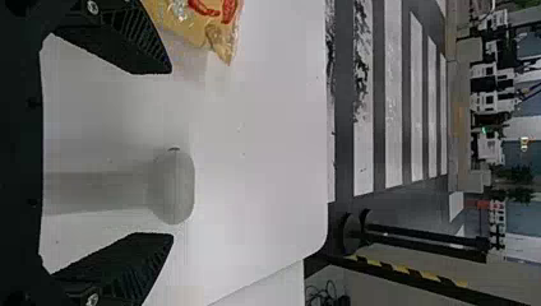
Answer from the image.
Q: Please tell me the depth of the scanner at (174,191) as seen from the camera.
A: 247 mm.
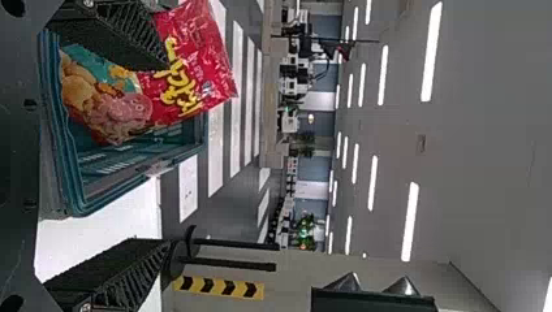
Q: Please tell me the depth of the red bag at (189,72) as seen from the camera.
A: 389 mm.
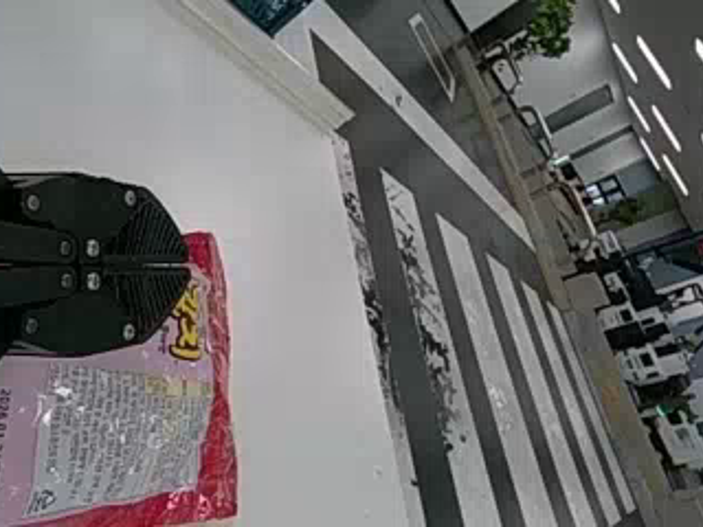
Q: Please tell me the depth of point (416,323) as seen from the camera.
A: 2451 mm.
